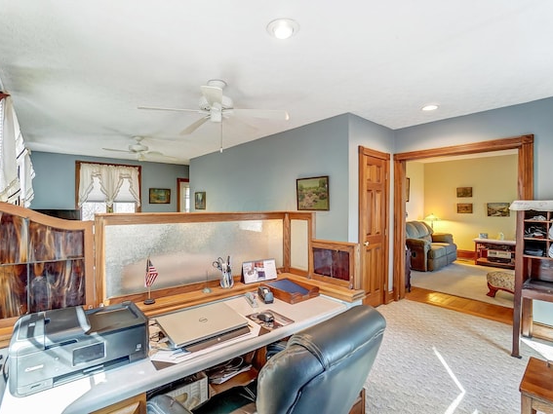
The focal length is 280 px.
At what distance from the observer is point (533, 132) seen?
3174 mm

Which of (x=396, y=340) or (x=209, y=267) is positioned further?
(x=396, y=340)

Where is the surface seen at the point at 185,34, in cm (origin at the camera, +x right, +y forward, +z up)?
(-62, 190, 118)

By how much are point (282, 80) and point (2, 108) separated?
231 centimetres

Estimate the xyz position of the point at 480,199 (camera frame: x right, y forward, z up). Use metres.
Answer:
(5.04, 7.10, 0.19)

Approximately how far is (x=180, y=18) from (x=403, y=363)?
129 inches

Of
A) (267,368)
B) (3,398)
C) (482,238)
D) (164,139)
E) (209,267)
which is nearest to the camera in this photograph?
(267,368)

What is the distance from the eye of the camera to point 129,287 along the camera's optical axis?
1666 millimetres

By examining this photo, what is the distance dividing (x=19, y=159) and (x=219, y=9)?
10.1 ft

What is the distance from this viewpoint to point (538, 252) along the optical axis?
280 cm

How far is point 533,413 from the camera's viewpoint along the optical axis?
155cm

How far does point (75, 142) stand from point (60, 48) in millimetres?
3818

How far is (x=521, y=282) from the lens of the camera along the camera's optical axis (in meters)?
2.82

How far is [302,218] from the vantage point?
7.60 ft

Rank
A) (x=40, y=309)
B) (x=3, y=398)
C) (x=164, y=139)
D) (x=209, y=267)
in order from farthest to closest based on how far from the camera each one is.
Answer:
(x=164, y=139), (x=209, y=267), (x=40, y=309), (x=3, y=398)

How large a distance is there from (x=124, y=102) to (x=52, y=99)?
770mm

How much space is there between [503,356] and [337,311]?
213cm

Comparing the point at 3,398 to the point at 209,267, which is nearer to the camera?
the point at 3,398

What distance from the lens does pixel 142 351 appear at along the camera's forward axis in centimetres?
124

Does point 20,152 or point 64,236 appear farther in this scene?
point 20,152

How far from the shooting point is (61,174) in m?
6.15

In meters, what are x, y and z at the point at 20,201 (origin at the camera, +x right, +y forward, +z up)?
(-3.18, 3.41, 0.07)

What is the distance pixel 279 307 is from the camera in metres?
1.84
